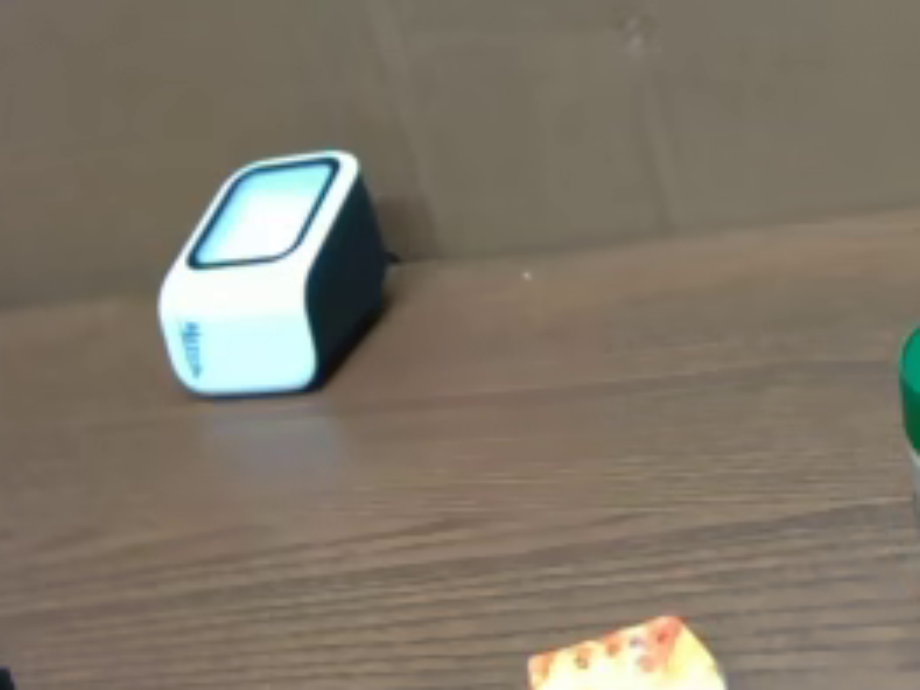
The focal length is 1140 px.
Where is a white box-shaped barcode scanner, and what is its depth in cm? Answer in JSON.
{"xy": [274, 288], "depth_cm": 56.7}
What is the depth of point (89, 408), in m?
0.63
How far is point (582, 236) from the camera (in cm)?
67.3
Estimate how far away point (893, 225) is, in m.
0.60
